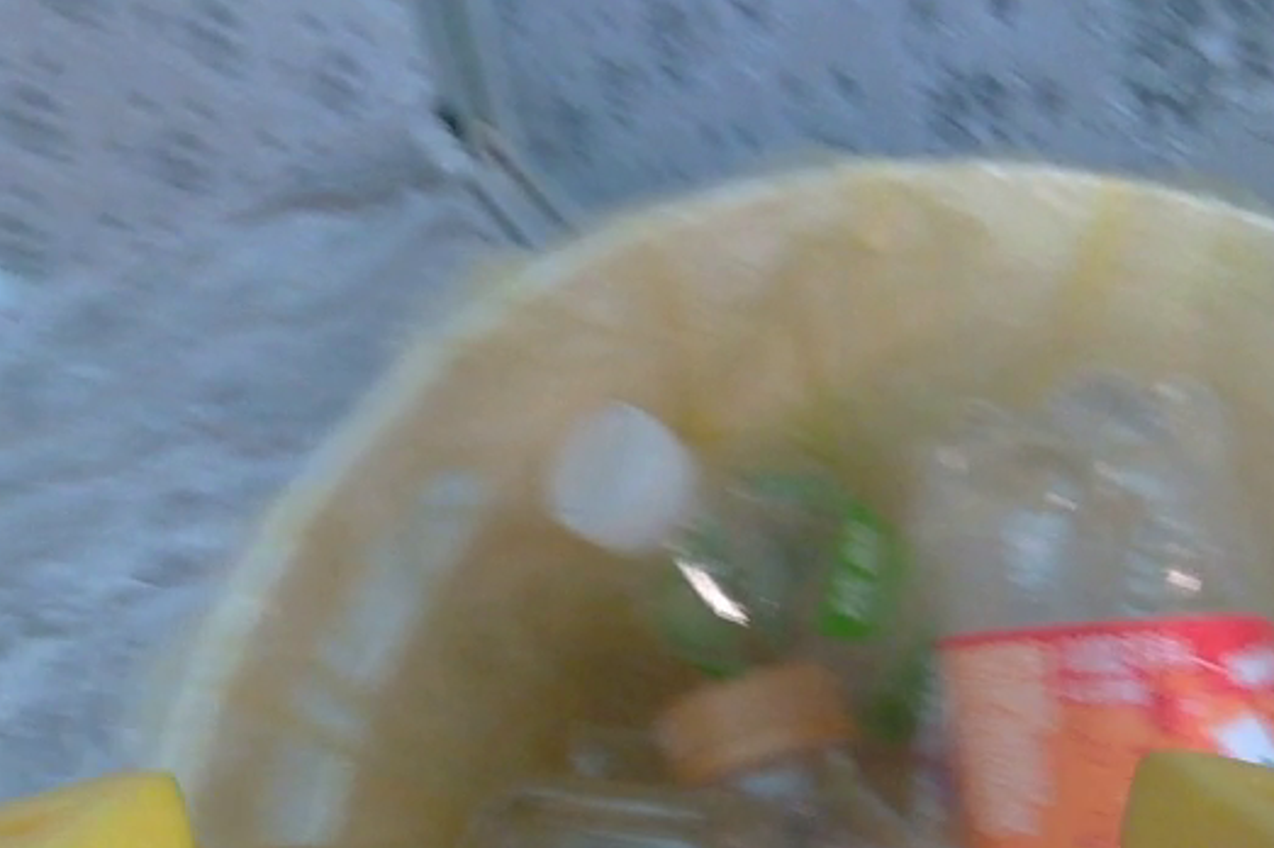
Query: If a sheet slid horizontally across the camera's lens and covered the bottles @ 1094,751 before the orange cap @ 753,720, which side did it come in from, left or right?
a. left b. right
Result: b. right
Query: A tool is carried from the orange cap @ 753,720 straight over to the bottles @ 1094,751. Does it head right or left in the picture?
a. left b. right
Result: b. right
